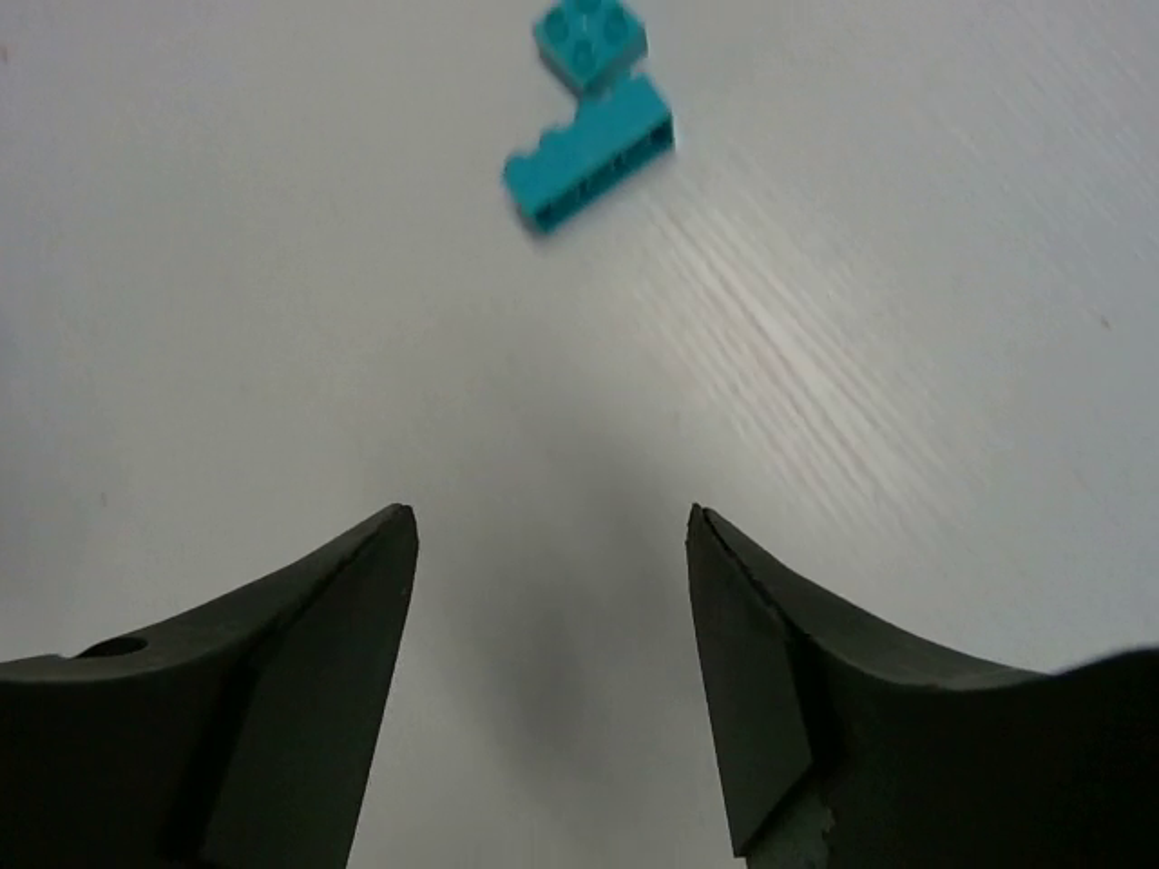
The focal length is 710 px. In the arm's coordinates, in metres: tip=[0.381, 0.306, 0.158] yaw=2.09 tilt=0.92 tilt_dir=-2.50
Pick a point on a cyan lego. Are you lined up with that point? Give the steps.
Cyan lego: pixel (618, 131)
Spot straight below the gripper: (620, 493)
Gap right in the picture ≈ 0.004 m
Gap up in the picture ≈ 0.129 m
Picture right, in the arm's axes = (cos(yaw), sin(yaw)) = (cos(2.09), sin(2.09)) = (-0.496, 0.868)
Picture up, in the arm's axes = (-sin(yaw), cos(yaw)) = (-0.868, -0.496)
Move = gap right × picture right + gap up × picture up = 0.004 × (-0.496, 0.868) + 0.129 × (-0.868, -0.496) = (-0.114, -0.061) m
Goal = tip + move = (0.381, 0.306) + (-0.114, -0.061) = (0.267, 0.245) m
Distance to move = √((-0.114)² + (-0.061)²) = 0.129 m
Lined up (within 0.02 m)? 0.129 ≥ 0.02, so no
